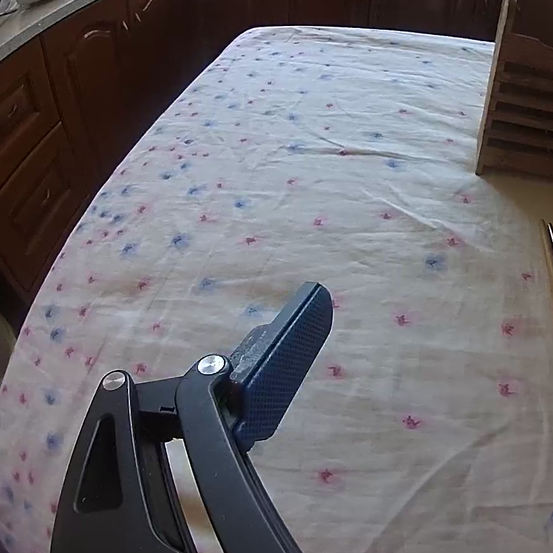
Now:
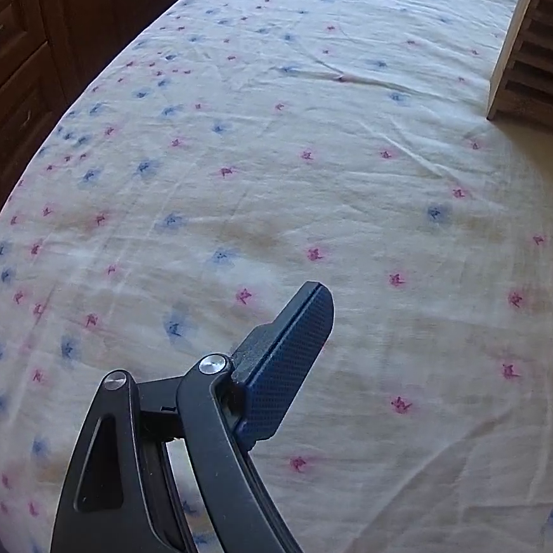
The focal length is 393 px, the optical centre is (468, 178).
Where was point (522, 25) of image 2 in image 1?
[493, 88]
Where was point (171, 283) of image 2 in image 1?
[210, 335]
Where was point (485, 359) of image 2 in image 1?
[483, 380]
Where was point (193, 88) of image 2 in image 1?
[213, 169]
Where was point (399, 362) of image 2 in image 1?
[408, 387]
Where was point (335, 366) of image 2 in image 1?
[353, 393]
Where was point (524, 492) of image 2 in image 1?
[526, 493]
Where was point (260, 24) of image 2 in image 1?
[265, 106]
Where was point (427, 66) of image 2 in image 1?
[418, 132]
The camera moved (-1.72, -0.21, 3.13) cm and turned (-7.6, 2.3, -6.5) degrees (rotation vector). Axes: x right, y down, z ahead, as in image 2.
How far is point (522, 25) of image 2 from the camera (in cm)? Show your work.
In image 1: (493, 88)
Lens distortion: too large to triangulate
Depth ≈ 22.7 cm
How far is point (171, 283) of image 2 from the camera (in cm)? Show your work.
In image 1: (210, 335)
Lens distortion: too large to triangulate
Depth ≈ 13.0 cm
